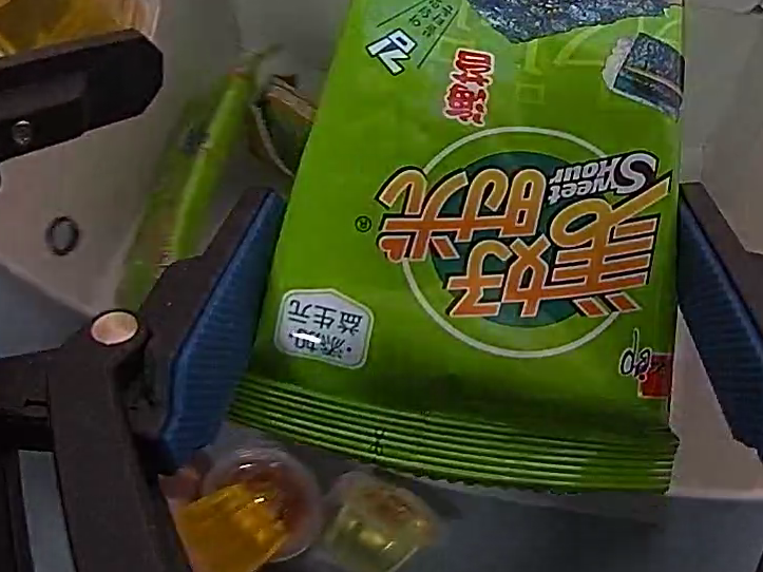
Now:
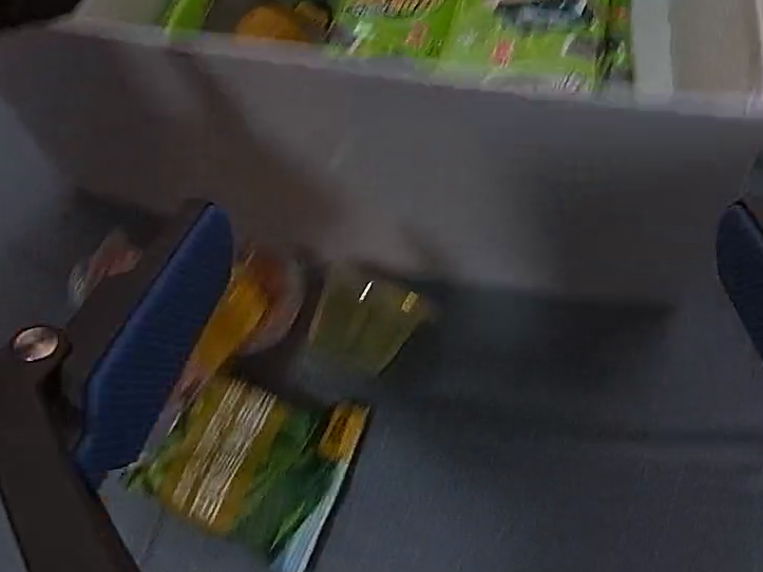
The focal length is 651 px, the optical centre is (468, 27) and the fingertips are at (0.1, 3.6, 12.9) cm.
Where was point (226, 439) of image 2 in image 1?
out of view
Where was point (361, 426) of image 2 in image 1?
out of view
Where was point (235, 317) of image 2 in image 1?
[259, 540]
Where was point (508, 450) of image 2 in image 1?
out of view
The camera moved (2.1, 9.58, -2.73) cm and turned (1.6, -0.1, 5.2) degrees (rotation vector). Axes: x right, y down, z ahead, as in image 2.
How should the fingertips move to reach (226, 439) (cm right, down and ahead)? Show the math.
In image 1: out of view, so can't triangulate
Depth by eye ≈ 17.1 cm
Right of the camera ≈ -8.0 cm
Down from the camera ≈ 13.5 cm
Offset = (right, down, depth) - fingertips = (-8.0, 13.5, 17.1) - (0.1, 3.6, 12.9) = (-8.1, 9.9, 4.2) cm
Between the fingers? no
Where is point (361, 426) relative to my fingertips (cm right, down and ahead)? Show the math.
In image 1: out of view, so can't triangulate
Depth by eye ≈ 19.0 cm
Right of the camera ≈ -3.7 cm
Down from the camera ≈ 13.6 cm
Offset = (right, down, depth) - fingertips = (-3.7, 13.6, 19.0) - (0.1, 3.6, 12.9) = (-3.8, 10.0, 6.1) cm
Between the fingers? no
